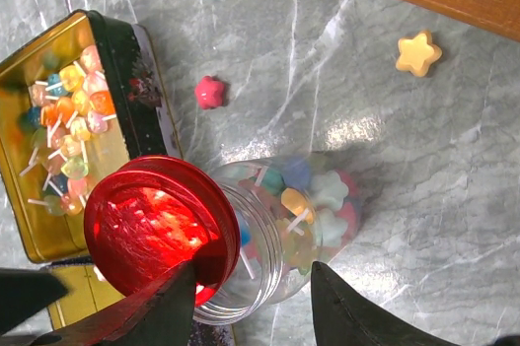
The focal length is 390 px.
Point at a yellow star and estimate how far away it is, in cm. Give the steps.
Position in the image: (417, 53)
Opposite edges: (405, 38), (428, 72)
Span in pixels = √((428 - 405)² + (72 - 38)²) = 41 px
Real span ≈ 2.3 cm
Depth = focal length × real span / span in pixels = 390 × 2.3 / 41 = 21.9 cm
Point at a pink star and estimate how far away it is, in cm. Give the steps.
Position in the image: (209, 91)
Opposite edges: (210, 77), (210, 108)
Span in pixels = 108 - 77 = 31 px
Real span ≈ 2.2 cm
Depth = focal length × real span / span in pixels = 390 × 2.2 / 31 = 27.7 cm
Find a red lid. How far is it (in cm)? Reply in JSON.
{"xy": [154, 227], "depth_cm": 14.7}
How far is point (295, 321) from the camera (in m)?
0.30
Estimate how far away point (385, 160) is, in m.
0.24
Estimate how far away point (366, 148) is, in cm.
24.7
